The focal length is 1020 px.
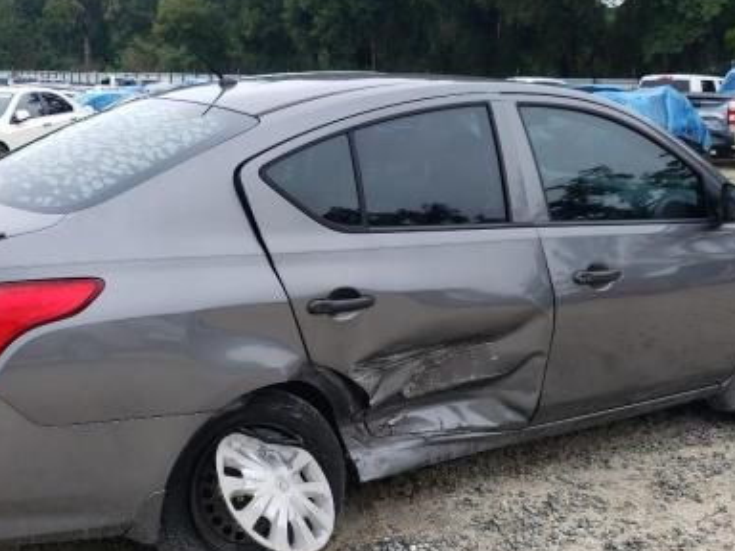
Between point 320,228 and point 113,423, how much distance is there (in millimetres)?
911

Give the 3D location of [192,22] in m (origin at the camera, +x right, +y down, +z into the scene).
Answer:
(-12.47, -17.99, 73.15)

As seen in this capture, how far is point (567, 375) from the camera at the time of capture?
3842 millimetres

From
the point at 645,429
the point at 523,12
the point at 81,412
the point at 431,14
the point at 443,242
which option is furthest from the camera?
the point at 431,14

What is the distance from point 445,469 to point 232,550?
4.12ft

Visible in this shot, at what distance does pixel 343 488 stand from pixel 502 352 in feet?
2.50

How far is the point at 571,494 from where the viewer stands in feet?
13.0

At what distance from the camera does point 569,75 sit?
48.6m

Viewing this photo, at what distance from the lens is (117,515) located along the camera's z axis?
2.90 metres

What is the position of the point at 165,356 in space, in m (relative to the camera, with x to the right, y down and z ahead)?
(-0.57, 0.23, 2.87)

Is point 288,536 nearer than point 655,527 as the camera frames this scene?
Yes

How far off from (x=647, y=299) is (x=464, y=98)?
109cm

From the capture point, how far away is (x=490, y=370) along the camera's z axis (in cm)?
364

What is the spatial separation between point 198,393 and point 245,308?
288 mm

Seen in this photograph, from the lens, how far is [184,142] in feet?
10.9

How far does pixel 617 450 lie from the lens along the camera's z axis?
4444mm

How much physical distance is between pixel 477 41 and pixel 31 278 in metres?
51.8

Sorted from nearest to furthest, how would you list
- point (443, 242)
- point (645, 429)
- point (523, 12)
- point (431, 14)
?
1. point (443, 242)
2. point (645, 429)
3. point (523, 12)
4. point (431, 14)

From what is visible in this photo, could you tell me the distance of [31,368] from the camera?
270cm

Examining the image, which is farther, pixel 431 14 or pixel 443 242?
pixel 431 14

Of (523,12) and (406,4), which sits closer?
(523,12)

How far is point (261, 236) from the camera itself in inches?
124

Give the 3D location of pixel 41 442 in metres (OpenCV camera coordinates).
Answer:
(-0.89, 0.46, 2.74)
